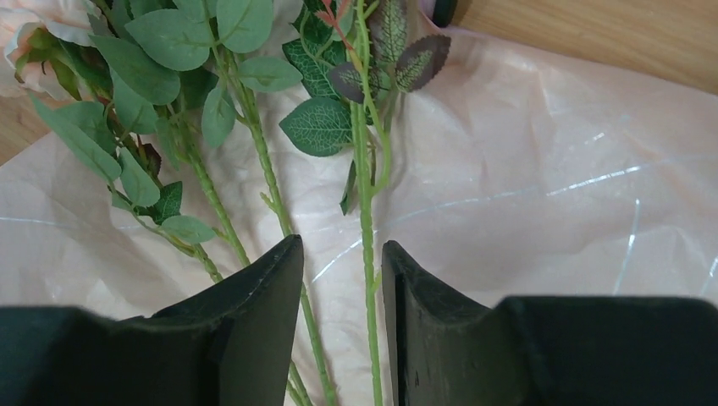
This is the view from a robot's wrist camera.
The depth of the spot at (x=81, y=94) minus the depth of the spot at (x=187, y=26) comes out to 3.3cm.
In this image, the depth of the spot at (x=175, y=26) is roughly 18.5cm.
Judging by eye, the spot at (x=281, y=183) is 21.6cm from the camera.
